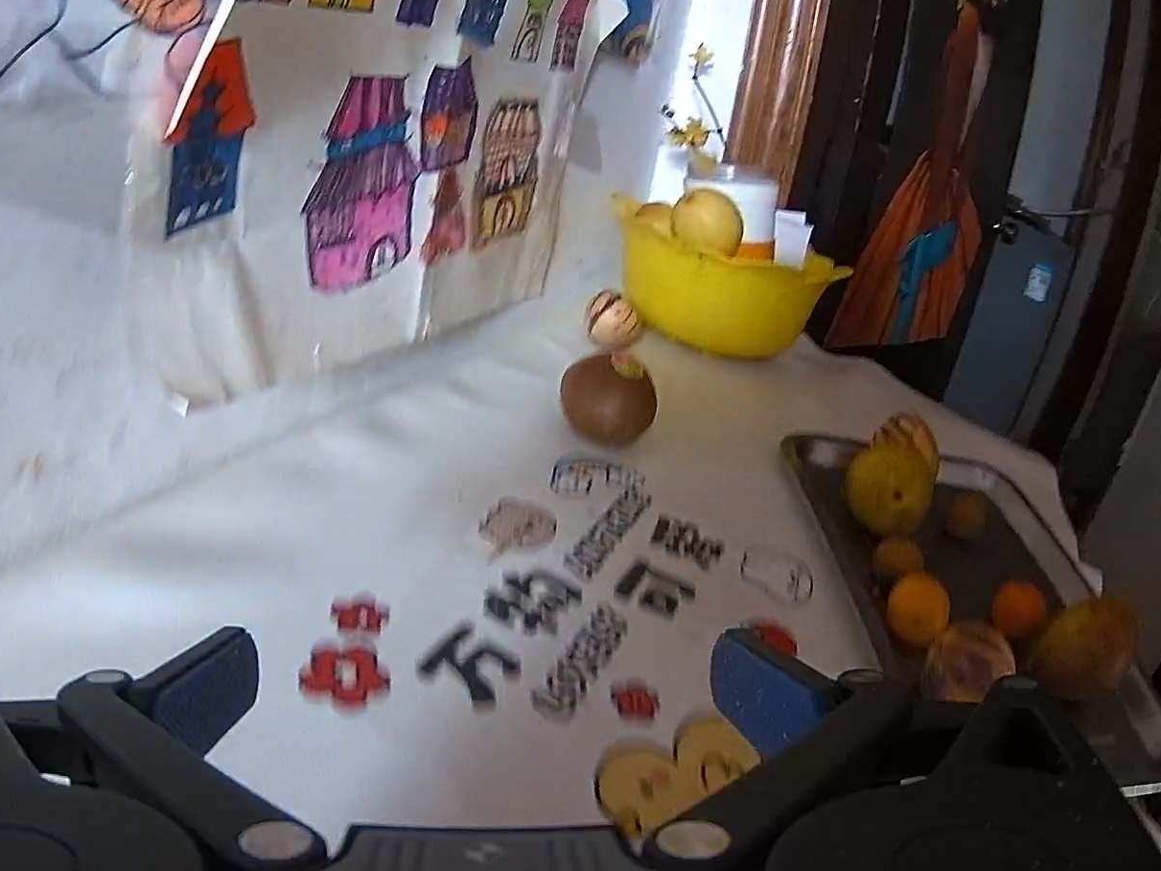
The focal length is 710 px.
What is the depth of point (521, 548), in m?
0.324
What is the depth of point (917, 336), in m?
1.186
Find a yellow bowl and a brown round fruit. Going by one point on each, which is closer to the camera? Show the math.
Yellow bowl: pixel (746, 309), depth ≈ 53.6 cm
Brown round fruit: pixel (608, 391), depth ≈ 40.5 cm
Compare the depths: 40.5 < 53.6
Answer: brown round fruit
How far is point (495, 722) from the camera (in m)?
0.235
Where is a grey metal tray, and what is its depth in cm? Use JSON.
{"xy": [1017, 530], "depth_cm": 39.6}
